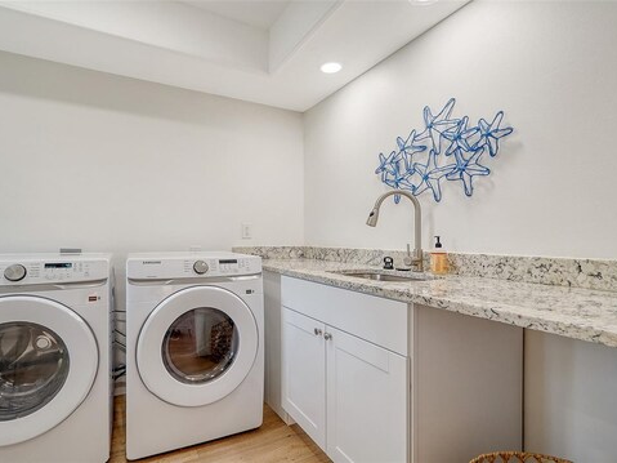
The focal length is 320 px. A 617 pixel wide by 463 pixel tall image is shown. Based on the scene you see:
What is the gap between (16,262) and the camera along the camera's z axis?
1210mm

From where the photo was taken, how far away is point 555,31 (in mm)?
1214

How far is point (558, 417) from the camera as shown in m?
1.19

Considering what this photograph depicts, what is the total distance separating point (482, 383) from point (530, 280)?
1.38ft

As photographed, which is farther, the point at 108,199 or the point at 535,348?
the point at 108,199

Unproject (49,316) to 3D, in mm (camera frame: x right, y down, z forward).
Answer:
(-1052, 344, 1224)

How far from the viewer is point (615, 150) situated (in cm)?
109

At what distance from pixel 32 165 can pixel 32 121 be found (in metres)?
0.26

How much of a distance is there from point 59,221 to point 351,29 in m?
1.95

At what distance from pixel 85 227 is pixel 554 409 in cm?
242

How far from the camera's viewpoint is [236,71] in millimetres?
1971

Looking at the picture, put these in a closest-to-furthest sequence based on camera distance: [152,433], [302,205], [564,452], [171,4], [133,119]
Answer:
[564,452]
[152,433]
[171,4]
[133,119]
[302,205]

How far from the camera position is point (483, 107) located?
1.44 meters

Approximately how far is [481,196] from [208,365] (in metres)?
1.52

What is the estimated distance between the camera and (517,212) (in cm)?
134

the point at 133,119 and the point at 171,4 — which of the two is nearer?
the point at 171,4

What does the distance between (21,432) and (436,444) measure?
5.09 feet

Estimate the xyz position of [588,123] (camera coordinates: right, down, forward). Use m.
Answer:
(0.91, -0.36, 1.15)

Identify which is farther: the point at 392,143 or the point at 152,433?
the point at 392,143

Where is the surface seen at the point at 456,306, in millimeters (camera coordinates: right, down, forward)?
(380, 195, 875)

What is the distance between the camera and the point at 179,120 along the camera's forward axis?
219cm

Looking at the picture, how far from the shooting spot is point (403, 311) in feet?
3.37

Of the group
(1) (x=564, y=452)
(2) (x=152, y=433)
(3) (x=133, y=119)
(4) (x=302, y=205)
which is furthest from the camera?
(4) (x=302, y=205)
